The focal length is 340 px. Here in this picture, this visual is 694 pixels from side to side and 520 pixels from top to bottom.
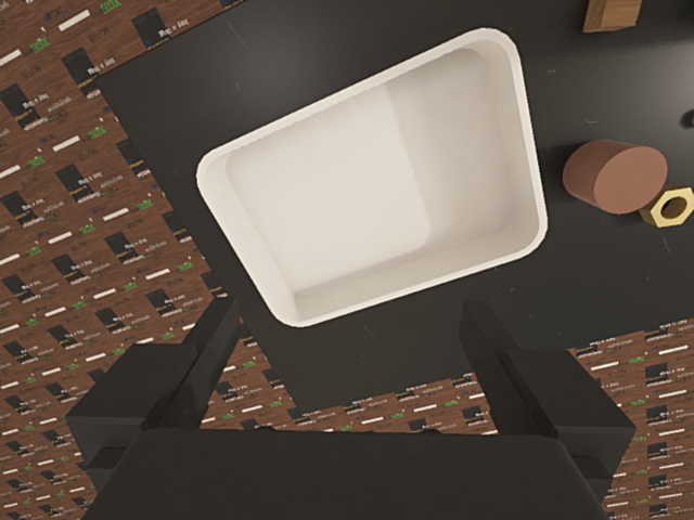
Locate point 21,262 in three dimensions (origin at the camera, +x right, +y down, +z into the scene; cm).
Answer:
(-136.8, 1.1, 142.7)

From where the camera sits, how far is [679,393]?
1.600 meters

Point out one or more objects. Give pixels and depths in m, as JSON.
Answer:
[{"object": "cylinder", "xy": [615, 174], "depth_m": 0.305}, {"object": "block", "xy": [611, 14], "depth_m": 0.276}, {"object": "nut", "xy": [673, 208], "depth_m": 0.362}, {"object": "bin", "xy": [385, 183], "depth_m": 0.367}]

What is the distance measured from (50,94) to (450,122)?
4.661ft

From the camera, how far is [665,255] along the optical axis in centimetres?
39.4

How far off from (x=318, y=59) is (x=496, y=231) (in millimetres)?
260

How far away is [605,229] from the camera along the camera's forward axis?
1.256 feet

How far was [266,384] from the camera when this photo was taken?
1675mm

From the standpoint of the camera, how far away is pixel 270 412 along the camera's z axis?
1.760 meters

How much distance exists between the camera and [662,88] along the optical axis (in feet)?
1.054

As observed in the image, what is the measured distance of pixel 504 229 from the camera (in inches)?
15.10

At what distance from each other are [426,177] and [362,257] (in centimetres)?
11.6

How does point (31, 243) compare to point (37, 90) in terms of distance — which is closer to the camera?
point (37, 90)

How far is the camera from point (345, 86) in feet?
1.085

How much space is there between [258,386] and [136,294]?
707 mm

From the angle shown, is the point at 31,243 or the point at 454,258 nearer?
the point at 454,258

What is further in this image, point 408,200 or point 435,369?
point 435,369

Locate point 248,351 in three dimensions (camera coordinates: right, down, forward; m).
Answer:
(-0.459, 0.428, 1.589)
